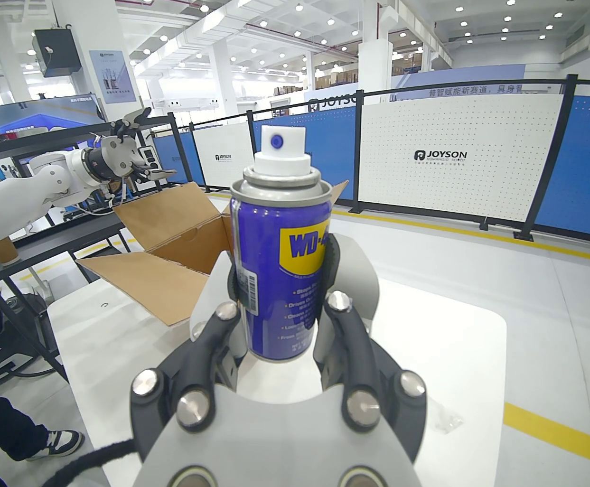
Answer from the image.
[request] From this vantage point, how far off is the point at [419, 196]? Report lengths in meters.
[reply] approximately 2.120 m
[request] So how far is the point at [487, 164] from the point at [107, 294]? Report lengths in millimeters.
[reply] approximately 2457 mm
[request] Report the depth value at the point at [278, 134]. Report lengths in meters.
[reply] approximately 0.085 m
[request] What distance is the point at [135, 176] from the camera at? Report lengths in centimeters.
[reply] approximately 43.3 cm
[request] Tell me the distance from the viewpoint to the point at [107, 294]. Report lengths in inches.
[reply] approximately 24.0 in
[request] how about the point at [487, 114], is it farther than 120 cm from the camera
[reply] yes
